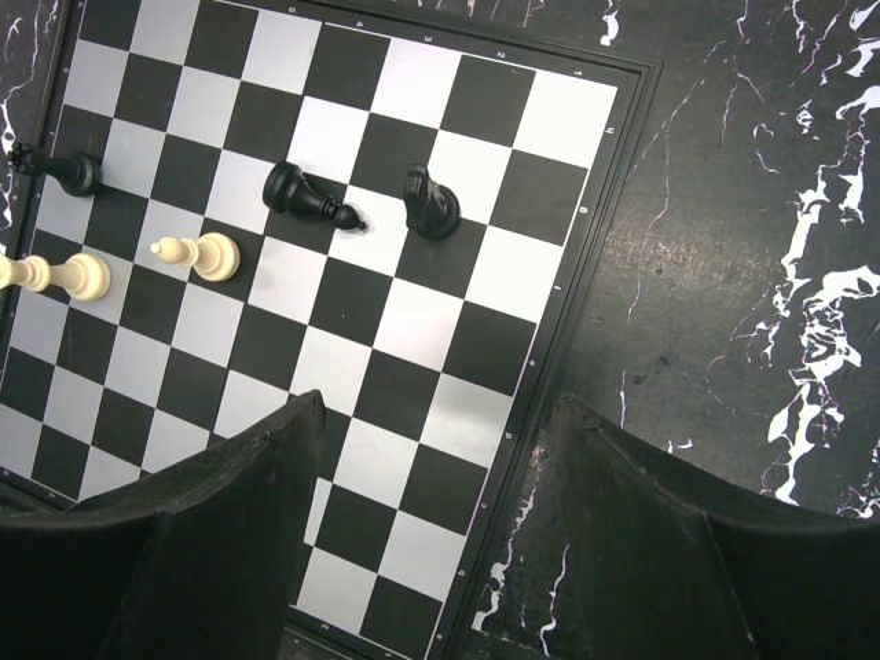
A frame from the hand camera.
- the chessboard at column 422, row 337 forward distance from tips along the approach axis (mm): 83
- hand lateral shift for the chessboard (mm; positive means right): -7
